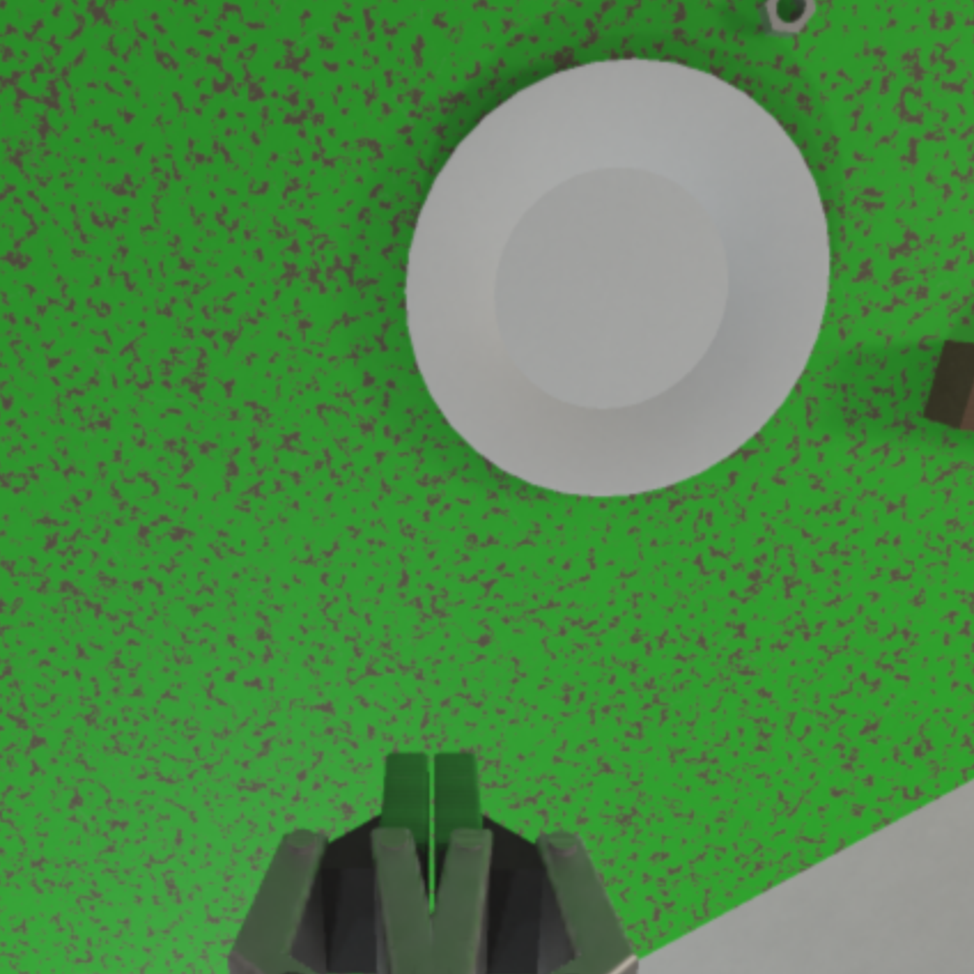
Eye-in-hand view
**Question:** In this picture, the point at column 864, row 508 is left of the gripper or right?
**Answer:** Right.

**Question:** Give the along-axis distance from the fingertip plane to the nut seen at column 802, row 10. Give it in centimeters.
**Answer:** Approx. 30.2 cm.

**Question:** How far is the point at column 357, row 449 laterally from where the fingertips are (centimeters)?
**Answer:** 3.8 cm left.

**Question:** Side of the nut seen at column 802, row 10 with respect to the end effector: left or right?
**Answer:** Right.

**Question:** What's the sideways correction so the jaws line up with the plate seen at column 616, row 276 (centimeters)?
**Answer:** 9.0 cm right.

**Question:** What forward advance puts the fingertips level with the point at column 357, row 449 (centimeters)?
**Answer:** Approx. 29.9 cm.

